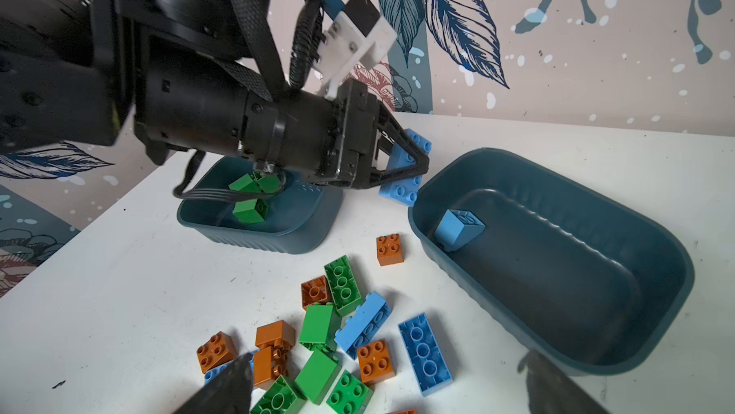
When the blue lego at pixel 461,227 is moved to the green brick at pixel 349,399, is the motion up or down in the image?
down
what's the camera-frame offset from the blue brick at pixel 433,377 to the green brick at pixel 349,399 (left/right, up/down, forward/back)? Answer in metres. Use signs: + is right and down and forward.
[-0.081, 0.020, 0.000]
To back the gripper away from the blue lego at pixel 461,227 along the image's horizontal axis, should it move left or right?
left
